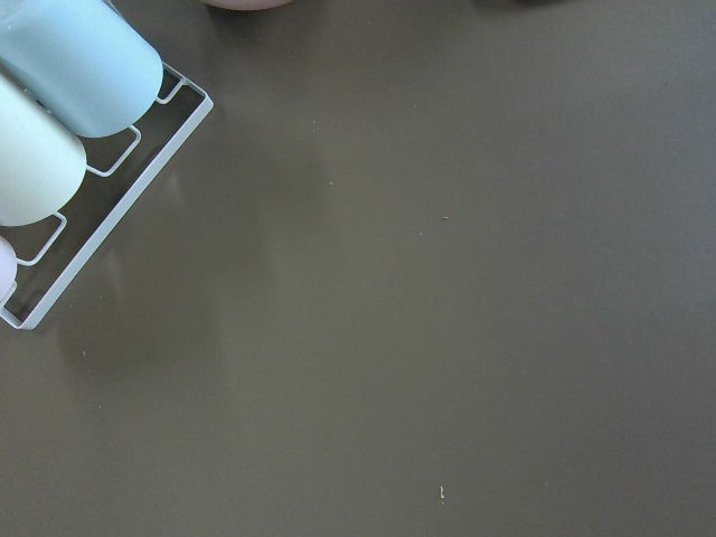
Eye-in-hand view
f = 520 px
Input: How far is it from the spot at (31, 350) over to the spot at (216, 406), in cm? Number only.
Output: 15.0
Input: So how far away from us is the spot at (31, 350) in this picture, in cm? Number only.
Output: 39.1
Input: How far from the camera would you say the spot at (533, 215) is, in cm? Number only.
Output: 38.2
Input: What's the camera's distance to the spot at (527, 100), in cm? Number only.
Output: 39.8
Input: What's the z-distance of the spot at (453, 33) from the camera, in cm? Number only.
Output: 41.2
